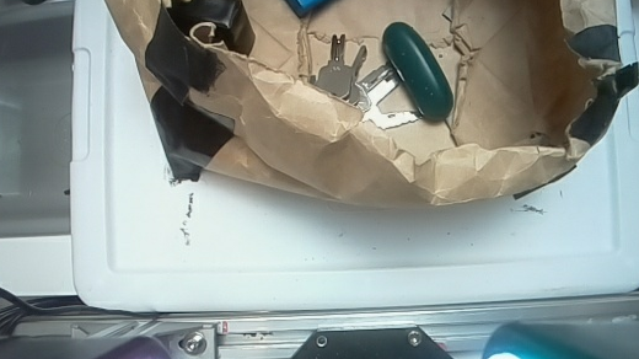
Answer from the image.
Prompt: A graduated filter darkens the photo progressively toward its bottom edge. Which of the white lid or the brown paper nest gets darkened more?
Response: the white lid

Prompt: To make 'the plastic pickle is ___ the camera than the brown paper nest' false, which would you put in the blank, farther from or closer to?
Response: closer to

Prompt: An instruction says 'move ___ from the brown paper nest to reach the plastic pickle' in the camera's view. Which word would make it wrong, left or right?
Response: left

Prompt: Measuring horizontal pixel position from the image's left edge, is the brown paper nest nearer to that edge than the plastic pickle?
Response: yes

Prompt: If they were matching objects, which would take up more pixels in this wrist-camera shot, the brown paper nest or the white lid?
Response: the brown paper nest

